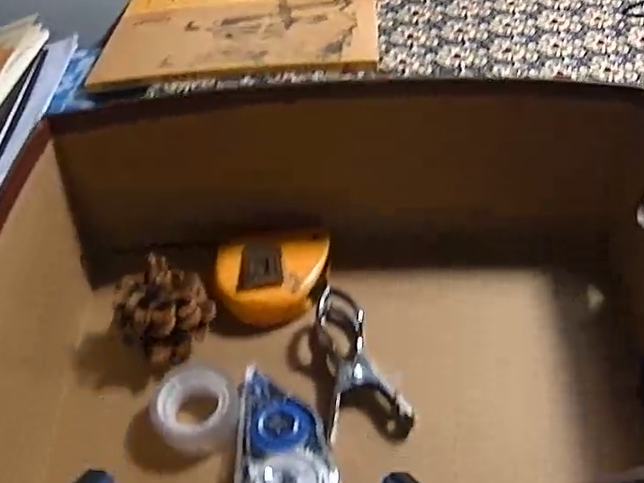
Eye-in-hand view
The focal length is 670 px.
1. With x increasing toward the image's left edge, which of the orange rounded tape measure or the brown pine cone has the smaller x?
The orange rounded tape measure
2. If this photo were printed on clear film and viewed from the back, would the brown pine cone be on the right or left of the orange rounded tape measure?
Right
